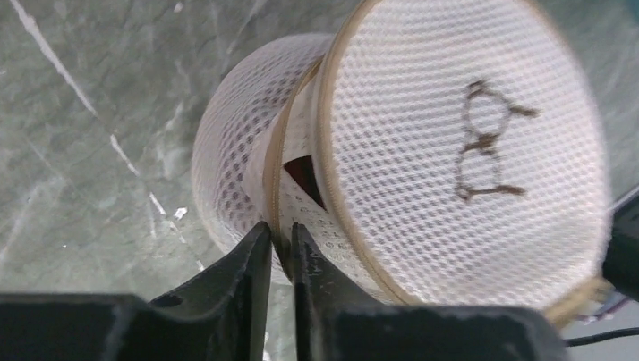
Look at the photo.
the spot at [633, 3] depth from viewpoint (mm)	248
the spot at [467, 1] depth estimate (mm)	180
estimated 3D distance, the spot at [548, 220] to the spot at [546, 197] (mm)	11
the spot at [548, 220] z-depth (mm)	187
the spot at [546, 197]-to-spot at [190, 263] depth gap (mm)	66
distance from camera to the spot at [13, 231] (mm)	204
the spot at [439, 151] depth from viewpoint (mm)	170
